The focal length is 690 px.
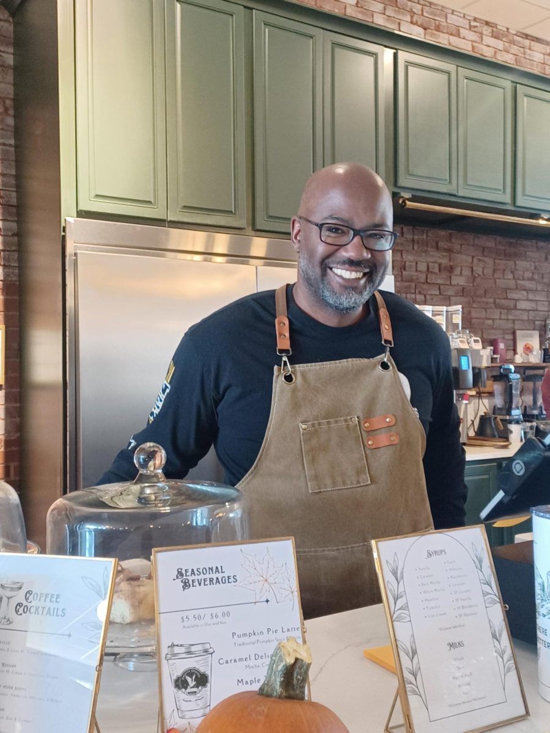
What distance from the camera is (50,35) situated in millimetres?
2531

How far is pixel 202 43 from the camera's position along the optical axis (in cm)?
280

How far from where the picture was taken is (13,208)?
288cm

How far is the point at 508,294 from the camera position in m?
4.43

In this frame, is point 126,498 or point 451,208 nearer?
point 126,498

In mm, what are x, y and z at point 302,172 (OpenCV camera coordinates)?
(124, -865, 3066)

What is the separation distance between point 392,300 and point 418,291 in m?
2.41

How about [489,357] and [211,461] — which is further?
[489,357]

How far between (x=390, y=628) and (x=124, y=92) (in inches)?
95.2

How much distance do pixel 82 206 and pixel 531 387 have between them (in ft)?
10.2

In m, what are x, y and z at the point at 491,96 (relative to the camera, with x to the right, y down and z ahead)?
(1.18, -1.48, 3.76)

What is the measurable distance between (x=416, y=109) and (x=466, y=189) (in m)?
0.50

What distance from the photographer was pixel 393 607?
2.31 feet

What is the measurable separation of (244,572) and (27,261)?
7.77ft

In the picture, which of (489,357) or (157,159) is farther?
(489,357)

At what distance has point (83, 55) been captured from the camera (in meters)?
2.52

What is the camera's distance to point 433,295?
410cm

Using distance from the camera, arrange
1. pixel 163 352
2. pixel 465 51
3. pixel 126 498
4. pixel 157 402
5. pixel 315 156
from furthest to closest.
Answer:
pixel 465 51 → pixel 315 156 → pixel 163 352 → pixel 157 402 → pixel 126 498

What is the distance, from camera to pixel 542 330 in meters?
4.55

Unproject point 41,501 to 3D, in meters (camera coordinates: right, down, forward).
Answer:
(-0.90, 0.52, 2.64)

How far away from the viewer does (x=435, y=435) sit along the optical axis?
1719 millimetres

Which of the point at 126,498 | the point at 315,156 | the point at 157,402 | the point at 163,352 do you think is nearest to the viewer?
the point at 126,498

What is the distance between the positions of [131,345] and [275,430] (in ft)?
3.90
